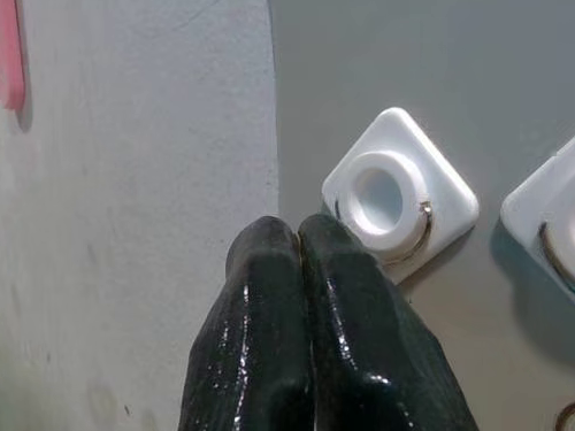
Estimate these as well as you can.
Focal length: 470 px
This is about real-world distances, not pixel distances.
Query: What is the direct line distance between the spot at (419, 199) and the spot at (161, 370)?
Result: The 3D distance between the spot at (419, 199) and the spot at (161, 370) comes to 23.1 centimeters.
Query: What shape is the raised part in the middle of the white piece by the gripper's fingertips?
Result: It is a round ring with a hollow center.
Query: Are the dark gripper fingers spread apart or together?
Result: Together, nearly touching
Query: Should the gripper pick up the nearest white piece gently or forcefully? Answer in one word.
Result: Gently
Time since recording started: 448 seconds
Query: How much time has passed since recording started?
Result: 448 seconds have passed since recording started.
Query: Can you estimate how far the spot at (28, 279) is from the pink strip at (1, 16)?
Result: Measured in 3D, the distance from the pink strip at (1, 16) to the spot at (28, 279) is 32.5 centimeters.
